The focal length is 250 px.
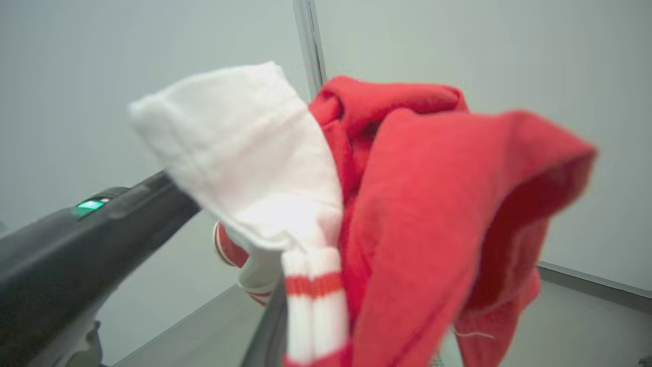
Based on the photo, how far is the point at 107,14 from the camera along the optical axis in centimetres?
44.7

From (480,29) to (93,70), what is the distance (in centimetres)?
81.6

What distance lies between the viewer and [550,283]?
0.689m

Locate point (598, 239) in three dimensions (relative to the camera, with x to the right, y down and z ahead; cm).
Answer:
(63.8, 13.2, 55.2)

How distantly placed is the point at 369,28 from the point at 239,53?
0.388 m

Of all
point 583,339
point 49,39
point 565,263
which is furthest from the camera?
point 565,263

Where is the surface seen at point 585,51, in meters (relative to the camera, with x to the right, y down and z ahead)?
(0.510, -0.258, 0.459)

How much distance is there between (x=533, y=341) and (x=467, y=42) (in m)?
0.723

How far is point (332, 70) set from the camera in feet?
2.918

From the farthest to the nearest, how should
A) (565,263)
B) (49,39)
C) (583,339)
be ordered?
(565,263) → (583,339) → (49,39)

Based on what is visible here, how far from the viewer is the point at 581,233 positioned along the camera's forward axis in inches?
22.47

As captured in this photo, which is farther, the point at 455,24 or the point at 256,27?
the point at 256,27

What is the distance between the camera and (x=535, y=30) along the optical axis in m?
0.498

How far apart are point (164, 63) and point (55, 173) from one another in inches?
11.76

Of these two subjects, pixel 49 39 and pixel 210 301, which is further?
pixel 210 301

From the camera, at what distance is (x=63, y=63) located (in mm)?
415

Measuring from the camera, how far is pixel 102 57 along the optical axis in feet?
1.504

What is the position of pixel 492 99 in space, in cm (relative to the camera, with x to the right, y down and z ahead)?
(40.9, -20.5, 60.0)

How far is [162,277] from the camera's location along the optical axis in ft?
1.964

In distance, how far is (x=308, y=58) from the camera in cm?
84.0

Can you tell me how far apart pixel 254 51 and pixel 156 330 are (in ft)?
2.554

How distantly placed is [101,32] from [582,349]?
3.922ft

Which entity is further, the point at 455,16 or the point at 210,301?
the point at 210,301
